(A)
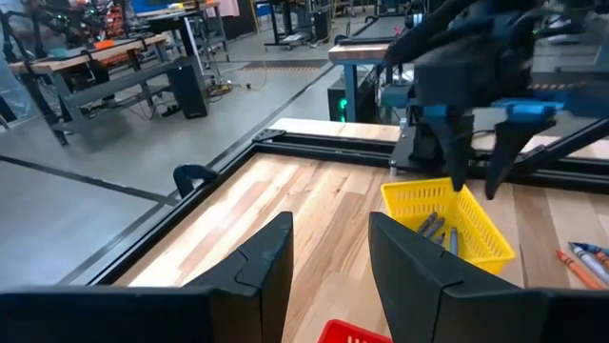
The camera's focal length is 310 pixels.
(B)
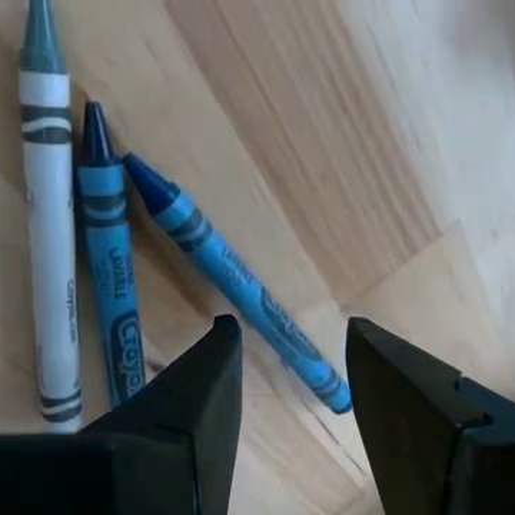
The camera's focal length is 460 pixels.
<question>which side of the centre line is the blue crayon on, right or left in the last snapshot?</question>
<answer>left</answer>
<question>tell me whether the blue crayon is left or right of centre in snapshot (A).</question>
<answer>right</answer>
